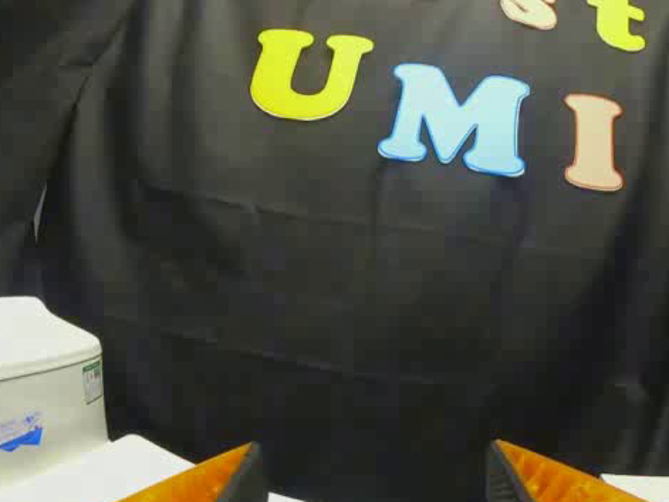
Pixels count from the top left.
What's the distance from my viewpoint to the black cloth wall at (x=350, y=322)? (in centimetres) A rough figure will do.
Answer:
Somewhere near 100 centimetres.
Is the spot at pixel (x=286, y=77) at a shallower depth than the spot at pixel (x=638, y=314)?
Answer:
No.
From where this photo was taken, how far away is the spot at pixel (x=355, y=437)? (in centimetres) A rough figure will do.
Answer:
I'd estimate 97 centimetres.
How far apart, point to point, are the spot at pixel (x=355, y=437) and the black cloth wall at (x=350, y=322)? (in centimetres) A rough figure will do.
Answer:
31 centimetres
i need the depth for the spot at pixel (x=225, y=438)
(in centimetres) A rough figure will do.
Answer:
Approximately 99 centimetres.
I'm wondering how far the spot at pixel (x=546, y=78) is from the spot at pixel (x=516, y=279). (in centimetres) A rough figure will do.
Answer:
I get 62 centimetres.
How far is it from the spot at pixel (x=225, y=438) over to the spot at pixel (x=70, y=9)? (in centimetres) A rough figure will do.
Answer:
Looks like 139 centimetres.
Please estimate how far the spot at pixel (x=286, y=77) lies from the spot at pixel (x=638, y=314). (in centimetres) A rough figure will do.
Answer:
About 111 centimetres.
